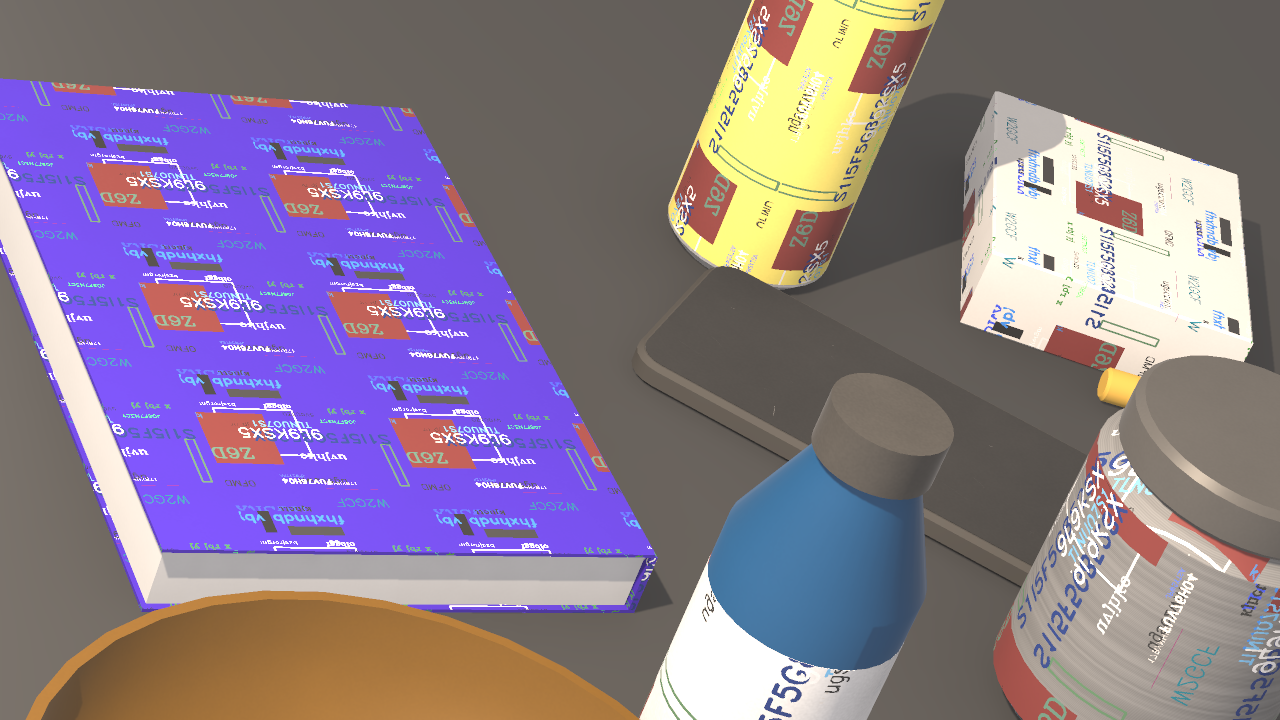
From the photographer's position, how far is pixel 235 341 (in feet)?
3.322

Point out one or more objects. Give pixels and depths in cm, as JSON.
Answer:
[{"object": "box", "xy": [1099, 244], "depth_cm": 119.8}, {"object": "phone", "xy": [787, 379], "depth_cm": 111.2}]

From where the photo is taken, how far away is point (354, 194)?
109.1 cm

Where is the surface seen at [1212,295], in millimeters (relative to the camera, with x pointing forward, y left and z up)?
(1195, -181, 20)

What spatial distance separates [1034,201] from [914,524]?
0.352 metres

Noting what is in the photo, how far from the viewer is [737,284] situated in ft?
3.757

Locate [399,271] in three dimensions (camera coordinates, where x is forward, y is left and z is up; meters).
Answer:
(1.066, 0.068, 0.025)

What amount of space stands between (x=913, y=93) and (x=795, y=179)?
0.574ft

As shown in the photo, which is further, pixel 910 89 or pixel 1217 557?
pixel 910 89

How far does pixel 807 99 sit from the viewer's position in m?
1.121

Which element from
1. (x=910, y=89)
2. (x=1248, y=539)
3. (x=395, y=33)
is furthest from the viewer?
(x=910, y=89)

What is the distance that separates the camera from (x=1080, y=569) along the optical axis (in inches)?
39.24

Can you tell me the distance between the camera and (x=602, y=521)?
3.288 feet

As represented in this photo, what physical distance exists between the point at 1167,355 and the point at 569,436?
0.798ft

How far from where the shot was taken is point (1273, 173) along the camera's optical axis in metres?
1.343

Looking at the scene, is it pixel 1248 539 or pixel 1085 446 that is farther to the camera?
pixel 1085 446

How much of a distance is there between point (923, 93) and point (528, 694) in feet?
1.497

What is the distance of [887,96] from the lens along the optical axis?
112.8 centimetres
